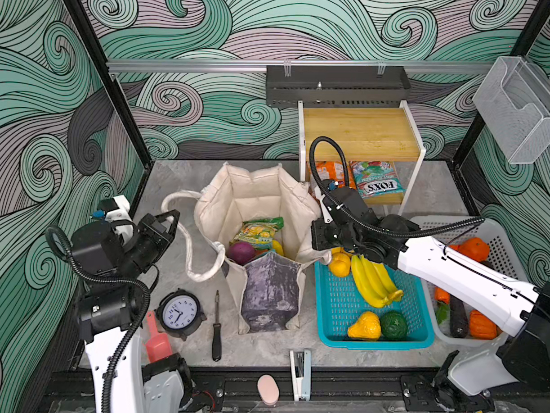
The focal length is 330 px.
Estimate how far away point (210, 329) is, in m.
0.84
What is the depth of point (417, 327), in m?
0.79
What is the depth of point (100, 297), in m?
0.48
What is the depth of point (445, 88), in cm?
105.2
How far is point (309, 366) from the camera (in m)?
0.77
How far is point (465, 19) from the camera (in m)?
0.88
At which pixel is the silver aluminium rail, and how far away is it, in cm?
(471, 67), 96.5 cm
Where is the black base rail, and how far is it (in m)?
(226, 391), 0.757 m
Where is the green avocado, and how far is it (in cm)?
(393, 325), 79.8 cm
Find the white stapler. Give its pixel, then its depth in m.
(301, 360), 0.771 m
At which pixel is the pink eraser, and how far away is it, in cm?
(267, 388), 74.3 cm
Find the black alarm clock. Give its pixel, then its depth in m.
(178, 312), 0.846 m
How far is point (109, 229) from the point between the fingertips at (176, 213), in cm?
19.6
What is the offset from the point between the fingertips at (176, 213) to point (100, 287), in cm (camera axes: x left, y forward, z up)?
5.3, -19.1, -10.0
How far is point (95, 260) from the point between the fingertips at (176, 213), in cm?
22.6
